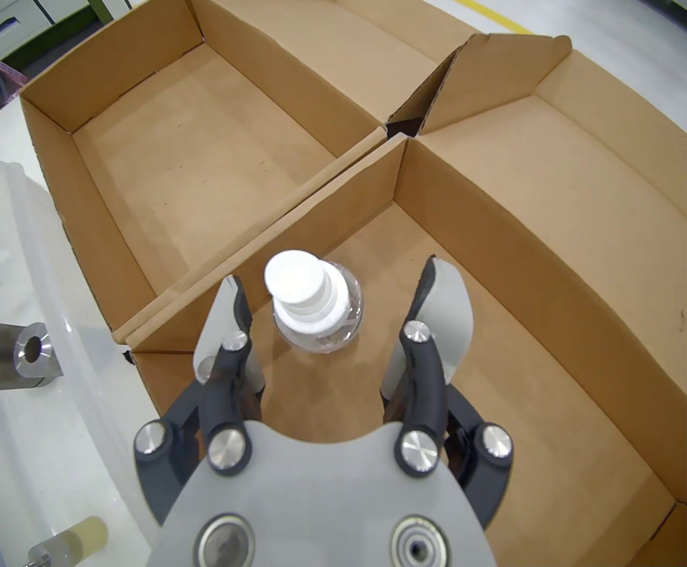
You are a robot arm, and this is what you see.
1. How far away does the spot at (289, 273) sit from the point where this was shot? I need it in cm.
6.4
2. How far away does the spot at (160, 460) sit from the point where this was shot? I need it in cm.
6.2
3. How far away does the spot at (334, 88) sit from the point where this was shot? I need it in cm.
17.8
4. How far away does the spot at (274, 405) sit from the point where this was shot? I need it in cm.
18.0
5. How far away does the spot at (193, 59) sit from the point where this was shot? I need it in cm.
29.9
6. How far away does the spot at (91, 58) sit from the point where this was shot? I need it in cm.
24.6
